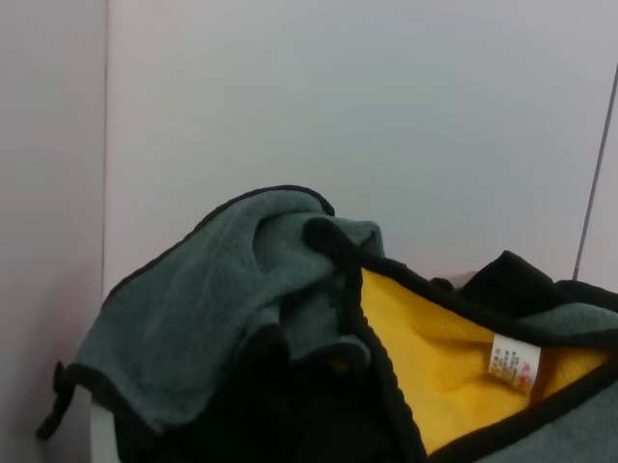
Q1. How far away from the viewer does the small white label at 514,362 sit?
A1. 0.273 metres

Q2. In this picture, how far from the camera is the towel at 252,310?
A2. 0.262 metres

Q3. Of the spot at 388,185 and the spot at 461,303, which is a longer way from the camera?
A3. the spot at 388,185

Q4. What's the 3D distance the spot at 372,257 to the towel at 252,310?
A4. 0.070 metres

